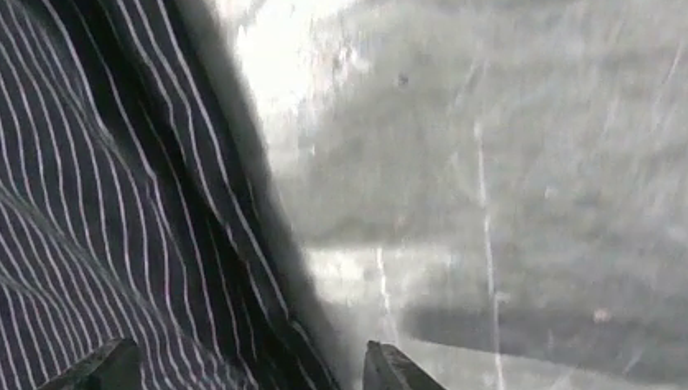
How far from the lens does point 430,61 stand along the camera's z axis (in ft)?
0.403

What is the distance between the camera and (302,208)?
0.492 ft

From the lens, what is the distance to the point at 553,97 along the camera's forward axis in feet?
0.386

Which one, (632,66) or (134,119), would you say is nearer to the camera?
(632,66)

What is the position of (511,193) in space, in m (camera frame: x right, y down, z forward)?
(0.029, 0.000, 0.129)

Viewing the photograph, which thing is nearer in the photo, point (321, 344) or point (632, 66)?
point (632, 66)

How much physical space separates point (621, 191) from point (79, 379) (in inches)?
3.72

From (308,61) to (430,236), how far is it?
4.1 centimetres

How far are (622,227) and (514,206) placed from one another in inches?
0.71

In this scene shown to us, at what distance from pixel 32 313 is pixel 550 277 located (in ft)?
0.498

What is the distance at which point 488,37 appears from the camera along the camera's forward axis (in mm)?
117

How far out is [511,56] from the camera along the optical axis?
11.7 cm

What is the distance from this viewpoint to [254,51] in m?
0.135

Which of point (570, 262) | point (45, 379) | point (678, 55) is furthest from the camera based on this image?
point (45, 379)

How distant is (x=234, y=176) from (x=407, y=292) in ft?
0.143

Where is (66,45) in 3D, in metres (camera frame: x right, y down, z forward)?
(-0.055, -0.030, 0.140)

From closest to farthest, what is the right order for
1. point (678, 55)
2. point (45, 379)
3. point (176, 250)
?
point (678, 55), point (176, 250), point (45, 379)

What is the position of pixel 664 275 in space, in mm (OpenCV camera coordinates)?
(54, 14, 126)

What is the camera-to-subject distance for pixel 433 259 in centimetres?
14.3

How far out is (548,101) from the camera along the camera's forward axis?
4.65 inches

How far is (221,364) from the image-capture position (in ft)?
0.570

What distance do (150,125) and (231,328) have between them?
51mm

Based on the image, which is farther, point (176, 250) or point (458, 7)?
point (176, 250)
